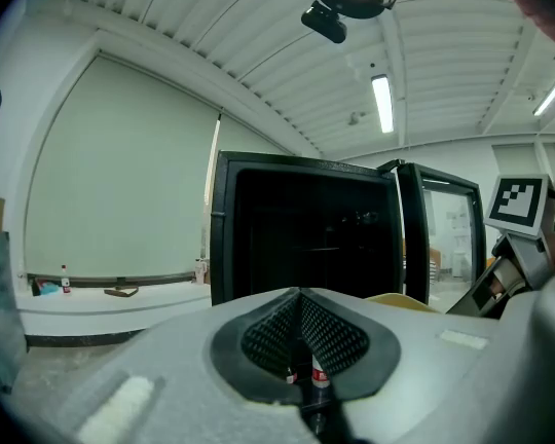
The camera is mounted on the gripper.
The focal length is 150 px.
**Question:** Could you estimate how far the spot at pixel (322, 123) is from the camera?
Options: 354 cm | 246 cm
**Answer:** 246 cm

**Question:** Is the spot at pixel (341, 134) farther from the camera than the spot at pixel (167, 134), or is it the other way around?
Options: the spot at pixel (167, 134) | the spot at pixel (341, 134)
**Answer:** the spot at pixel (341, 134)

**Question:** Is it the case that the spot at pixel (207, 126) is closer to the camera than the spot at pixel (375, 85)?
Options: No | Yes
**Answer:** No

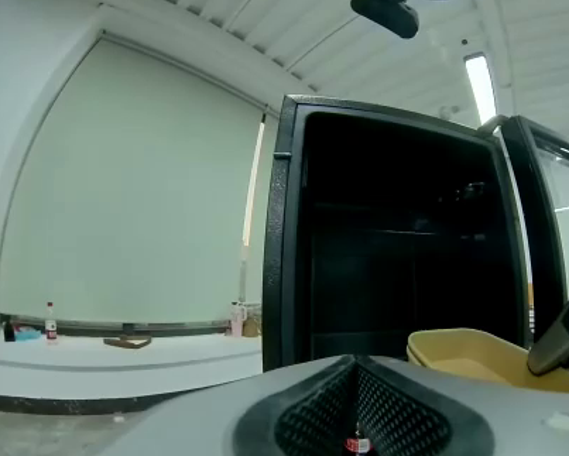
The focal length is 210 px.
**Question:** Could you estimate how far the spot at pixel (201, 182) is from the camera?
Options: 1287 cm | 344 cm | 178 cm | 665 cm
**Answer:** 178 cm

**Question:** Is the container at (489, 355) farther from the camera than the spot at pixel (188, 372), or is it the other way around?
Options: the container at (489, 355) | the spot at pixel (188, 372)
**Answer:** the spot at pixel (188, 372)

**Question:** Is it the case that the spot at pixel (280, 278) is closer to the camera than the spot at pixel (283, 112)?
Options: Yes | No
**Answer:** Yes

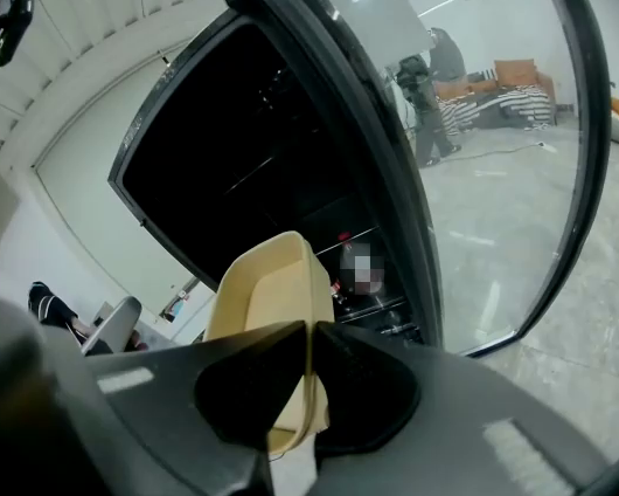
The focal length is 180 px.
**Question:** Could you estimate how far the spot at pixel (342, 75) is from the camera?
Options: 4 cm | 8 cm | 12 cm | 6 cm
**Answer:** 8 cm

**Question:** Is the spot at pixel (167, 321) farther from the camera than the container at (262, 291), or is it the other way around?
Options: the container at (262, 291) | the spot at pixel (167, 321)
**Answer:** the spot at pixel (167, 321)

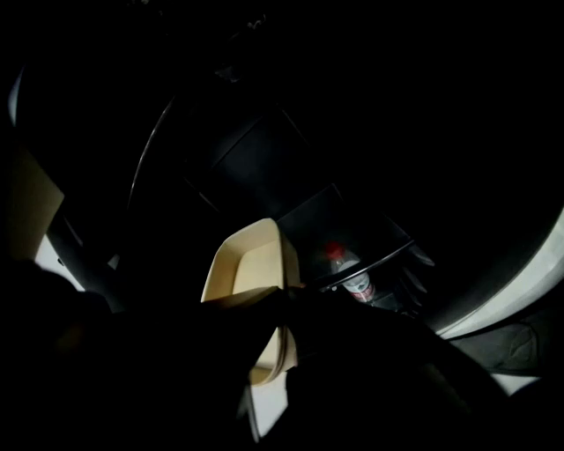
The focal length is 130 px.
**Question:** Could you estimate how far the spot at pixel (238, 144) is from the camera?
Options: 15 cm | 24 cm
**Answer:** 24 cm

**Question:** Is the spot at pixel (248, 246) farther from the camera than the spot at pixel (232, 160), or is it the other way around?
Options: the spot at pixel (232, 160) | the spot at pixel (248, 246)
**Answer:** the spot at pixel (232, 160)

